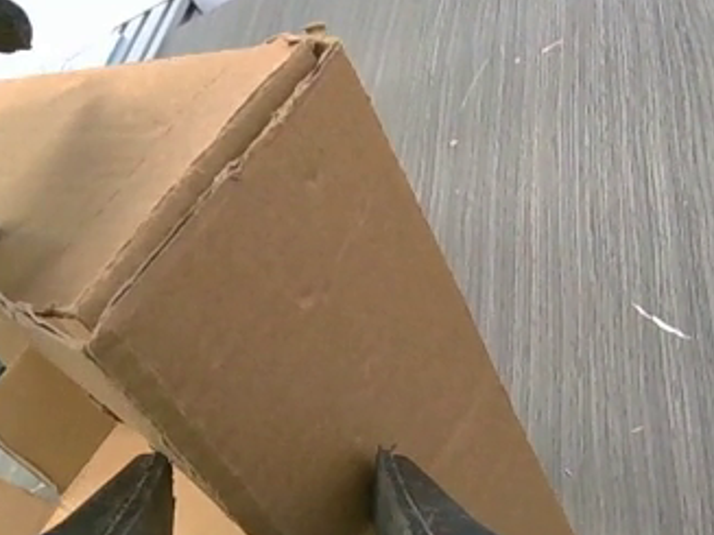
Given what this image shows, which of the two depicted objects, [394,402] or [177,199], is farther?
[394,402]

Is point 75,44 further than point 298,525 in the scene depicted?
Yes

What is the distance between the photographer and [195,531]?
327 millimetres

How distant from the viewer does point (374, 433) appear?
149 mm

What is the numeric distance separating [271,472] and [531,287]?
8.56 inches

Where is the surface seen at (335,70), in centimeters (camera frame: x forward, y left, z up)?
(13.5, 0.4, 3.0)

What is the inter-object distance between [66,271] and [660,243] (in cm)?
24.2

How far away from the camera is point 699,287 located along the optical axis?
0.29 meters

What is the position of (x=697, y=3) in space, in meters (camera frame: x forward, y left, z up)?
(0.397, -0.146, 0.113)

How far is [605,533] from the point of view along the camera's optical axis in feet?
0.82

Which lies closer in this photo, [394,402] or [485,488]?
[394,402]

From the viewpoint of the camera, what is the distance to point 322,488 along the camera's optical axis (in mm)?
140

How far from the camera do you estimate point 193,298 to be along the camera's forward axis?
0.12 meters

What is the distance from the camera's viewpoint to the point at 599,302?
0.31 meters

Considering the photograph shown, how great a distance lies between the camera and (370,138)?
0.14 meters

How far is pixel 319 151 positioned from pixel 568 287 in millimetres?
208

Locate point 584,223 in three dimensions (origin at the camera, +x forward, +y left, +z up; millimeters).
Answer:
(342, -86, 16)

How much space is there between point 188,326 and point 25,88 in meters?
0.12

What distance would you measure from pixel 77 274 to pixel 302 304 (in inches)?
1.36

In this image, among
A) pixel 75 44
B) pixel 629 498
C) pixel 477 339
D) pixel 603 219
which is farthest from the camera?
pixel 75 44

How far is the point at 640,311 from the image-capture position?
0.983ft

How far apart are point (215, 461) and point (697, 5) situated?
1.141ft

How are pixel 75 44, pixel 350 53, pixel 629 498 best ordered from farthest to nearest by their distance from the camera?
1. pixel 75 44
2. pixel 350 53
3. pixel 629 498
